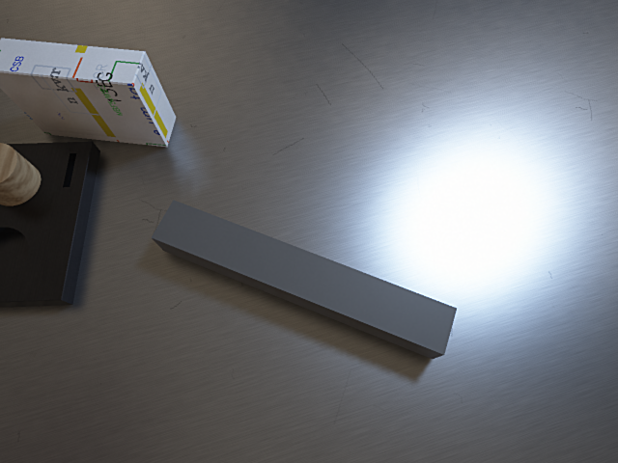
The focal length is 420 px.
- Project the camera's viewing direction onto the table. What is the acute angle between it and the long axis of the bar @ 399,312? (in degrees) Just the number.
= 68
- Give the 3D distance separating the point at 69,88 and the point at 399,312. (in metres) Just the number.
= 0.247
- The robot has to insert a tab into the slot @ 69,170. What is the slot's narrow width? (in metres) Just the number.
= 0.005
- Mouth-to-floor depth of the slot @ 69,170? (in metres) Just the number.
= 0.005
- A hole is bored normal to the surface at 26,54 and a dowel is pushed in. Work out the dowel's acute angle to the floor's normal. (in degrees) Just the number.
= 0
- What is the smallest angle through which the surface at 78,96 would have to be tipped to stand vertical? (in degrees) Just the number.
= 0
